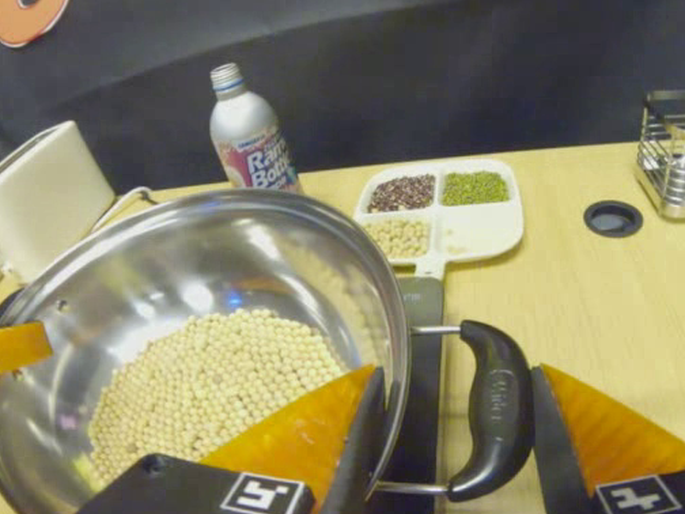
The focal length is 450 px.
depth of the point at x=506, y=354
It's roughly 12.7 cm from the lens.
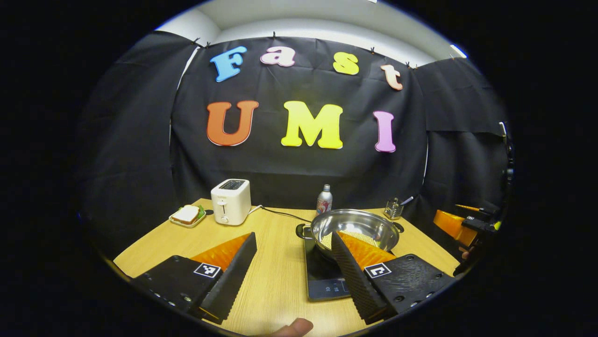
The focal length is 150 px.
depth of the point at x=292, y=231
It's roughly 50.8 cm from the lens.
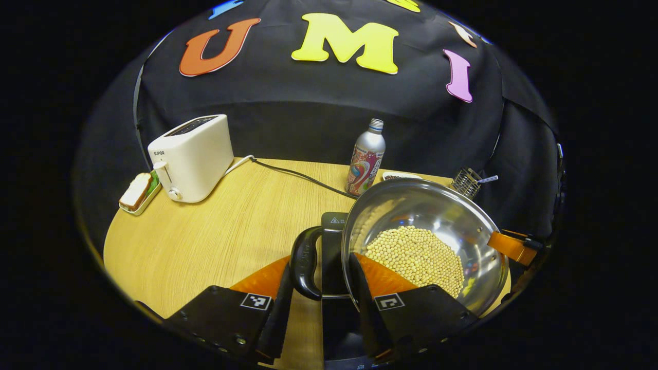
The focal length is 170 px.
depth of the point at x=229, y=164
It's roughly 37.1 cm from the lens.
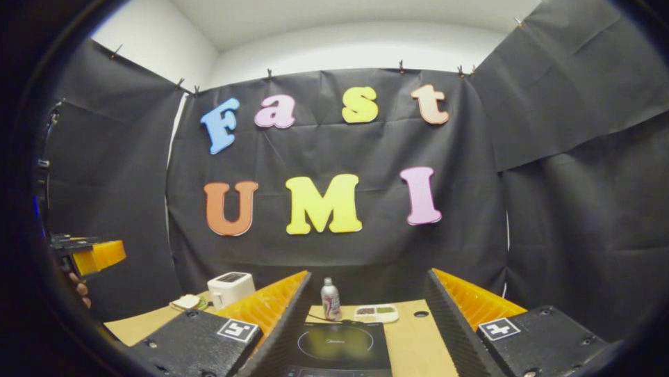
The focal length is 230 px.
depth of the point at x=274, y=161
It's roughly 115.5 cm from the lens.
